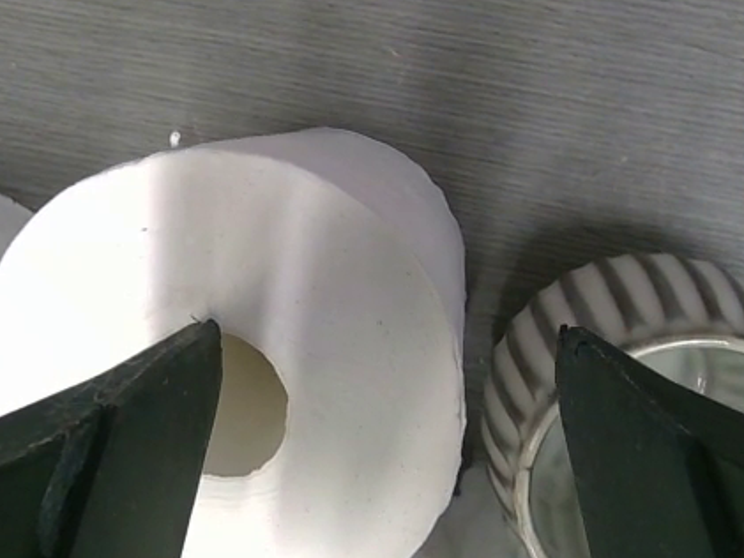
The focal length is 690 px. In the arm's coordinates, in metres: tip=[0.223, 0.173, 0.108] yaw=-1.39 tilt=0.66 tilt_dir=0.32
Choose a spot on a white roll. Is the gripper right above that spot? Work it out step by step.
White roll: at (311, 239)
Going straight down, the gripper lands at: (382, 338)
Error right in the image ~ -0.014 m
Error up in the image ~ 0.023 m
Image right, in the arm's axes = (cos(yaw), sin(yaw)) = (cos(-1.39), sin(-1.39)) = (0.180, -0.984)
Image up, in the arm's axes = (-sin(yaw), cos(yaw)) = (0.984, 0.180)
Move = error right * image right + error up * image up = -0.014 * (0.180, -0.984) + 0.023 * (0.984, 0.180) = (0.020, 0.018) m
New position = tip + move = (0.223, 0.173) + (0.020, 0.018) = (0.243, 0.191) m
Distance to move = sqrt(0.020**2 + 0.018**2) = 0.027 m
Lined up (within 0.02 m)? 0.027 >= 0.02, so no
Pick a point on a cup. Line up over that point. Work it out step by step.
Cup: at (704, 327)
Going straight down, the gripper lands at: (382, 338)
Error right in the image ~ 0.075 m
Error up in the image ~ -0.002 m
Image right, in the arm's axes = (cos(yaw), sin(yaw)) = (cos(-1.39), sin(-1.39)) = (0.180, -0.984)
Image up, in the arm's axes = (-sin(yaw), cos(yaw)) = (0.984, 0.180)
Move = error right * image right + error up * image up = 0.075 * (0.180, -0.984) + (-0.002) * (0.984, 0.180) = (0.012, -0.074) m
New position = tip + move = (0.223, 0.173) + (0.012, -0.074) = (0.235, 0.099) m
Distance to move = sqrt(0.012**2 + (-0.074)**2) = 0.075 m
Lined up before the move (within 0.02 m)? 0.075 >= 0.02, so no
